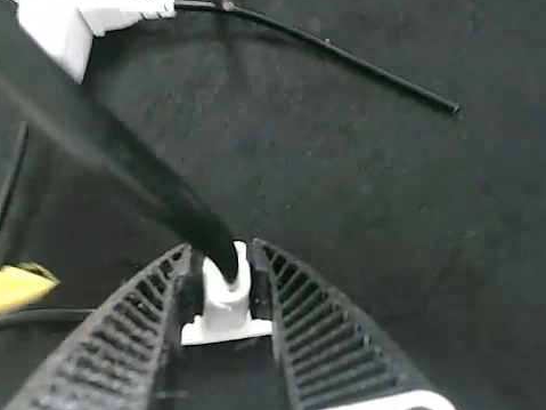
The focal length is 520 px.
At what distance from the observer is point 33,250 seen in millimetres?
208

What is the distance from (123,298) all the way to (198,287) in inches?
0.83

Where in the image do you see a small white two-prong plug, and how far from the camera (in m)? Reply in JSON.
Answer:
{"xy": [223, 304], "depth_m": 0.125}

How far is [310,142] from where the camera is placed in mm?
215

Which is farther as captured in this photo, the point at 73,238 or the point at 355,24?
the point at 355,24

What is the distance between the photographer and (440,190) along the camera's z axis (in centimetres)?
20.8

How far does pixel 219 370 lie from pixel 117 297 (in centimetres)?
9.7

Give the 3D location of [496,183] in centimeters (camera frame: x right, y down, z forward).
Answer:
(8.8, -0.9, 20.8)

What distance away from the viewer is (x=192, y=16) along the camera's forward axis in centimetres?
23.3

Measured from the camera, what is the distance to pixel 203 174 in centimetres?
21.3

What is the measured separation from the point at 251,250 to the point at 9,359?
12.6 cm

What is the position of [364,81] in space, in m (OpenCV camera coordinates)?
(0.039, -0.053, 0.222)

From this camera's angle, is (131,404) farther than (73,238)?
No

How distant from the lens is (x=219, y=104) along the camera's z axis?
22.1 cm

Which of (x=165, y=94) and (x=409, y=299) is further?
(x=165, y=94)

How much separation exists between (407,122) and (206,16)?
102mm

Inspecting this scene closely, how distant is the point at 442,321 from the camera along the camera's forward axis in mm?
195

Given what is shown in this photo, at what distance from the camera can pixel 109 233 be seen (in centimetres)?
20.9
